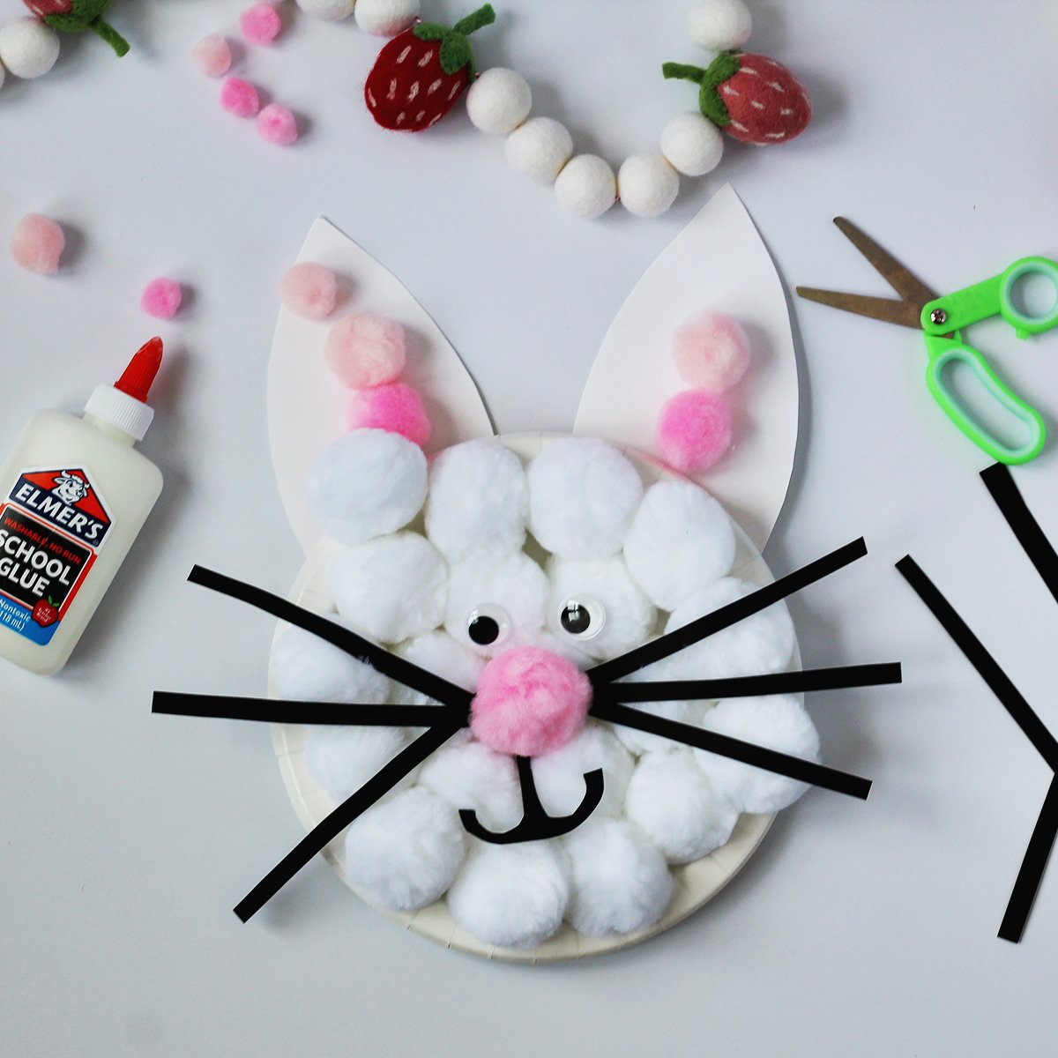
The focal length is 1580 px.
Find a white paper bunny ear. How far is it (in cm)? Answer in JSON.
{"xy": [652, 377], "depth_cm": 69.7}
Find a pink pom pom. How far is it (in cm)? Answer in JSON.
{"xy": [529, 702], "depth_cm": 62.4}
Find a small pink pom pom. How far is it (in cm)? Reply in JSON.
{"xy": [711, 351], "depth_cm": 67.7}
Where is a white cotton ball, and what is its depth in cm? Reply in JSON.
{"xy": [678, 541], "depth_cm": 64.9}
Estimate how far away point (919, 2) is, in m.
0.706
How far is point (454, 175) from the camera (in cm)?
69.8
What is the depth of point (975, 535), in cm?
71.3
